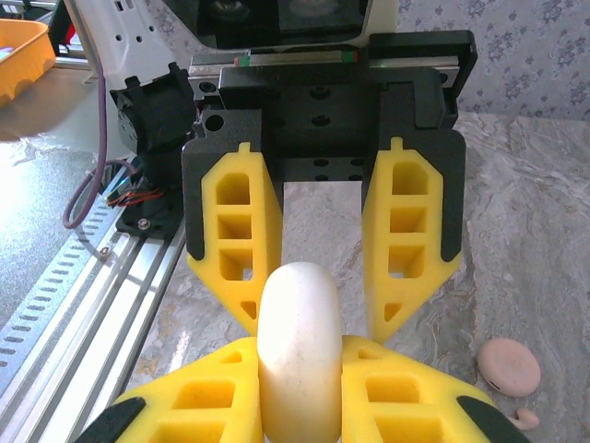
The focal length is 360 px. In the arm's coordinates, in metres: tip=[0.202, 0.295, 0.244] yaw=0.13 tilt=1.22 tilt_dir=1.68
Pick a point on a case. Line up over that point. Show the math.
Case: at (300, 341)
Going straight down, the gripper lands at: (300, 358)
Error right in the picture ≈ -0.002 m
Error up in the picture ≈ -0.005 m, after correcting for the viewing angle (in raw pixels, the point is above the landing spot)
Picture right, in the arm's axes = (cos(yaw), sin(yaw)) = (cos(0.13), sin(0.13)) = (0.992, 0.130)
Picture up, in the arm's axes = (-sin(yaw), cos(yaw)) = (-0.130, 0.992)
Move = error right × picture right + error up × picture up = -0.002 × (0.992, 0.130) + (-0.005) × (-0.130, 0.992) = (-0.001, -0.005) m
New position = tip + move = (0.202, 0.295) + (-0.001, -0.005) = (0.201, 0.290) m
Length of the move = √((-0.001)² + (-0.005)²) = 0.005 m
Lined up before the move (within 0.02 m)? 0.005 < 0.02, so yes
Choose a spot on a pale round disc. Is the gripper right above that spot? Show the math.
Pale round disc: at (508, 366)
Going straight down, the gripper lands at: (300, 358)
Error right in the picture ≈ 0.192 m
Error up in the picture ≈ 0.084 m, after correcting for the viewing angle (in raw pixels, the point is below the landing spot)
Picture right, in the arm's axes = (cos(yaw), sin(yaw)) = (cos(0.13), sin(0.13)) = (0.992, 0.130)
Picture up, in the arm's axes = (-sin(yaw), cos(yaw)) = (-0.130, 0.992)
Move = error right × picture right + error up × picture up = 0.192 × (0.992, 0.130) + 0.084 × (-0.130, 0.992) = (0.180, 0.108) m
New position = tip + move = (0.202, 0.295) + (0.180, 0.108) = (0.382, 0.403) m
Length of the move = √(0.180² + 0.108²) = 0.210 m
Lined up (within 0.02 m)? 0.210 ≥ 0.02, so no
